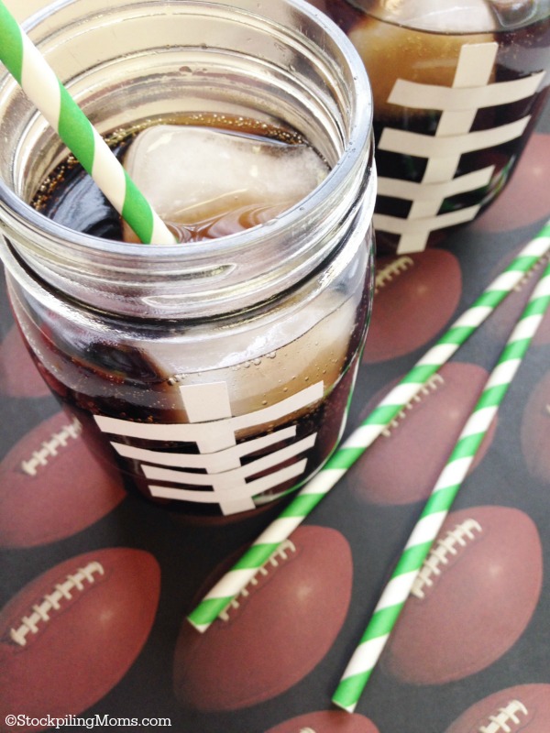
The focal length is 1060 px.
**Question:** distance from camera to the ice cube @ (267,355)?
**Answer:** 9.2 inches, roughly.

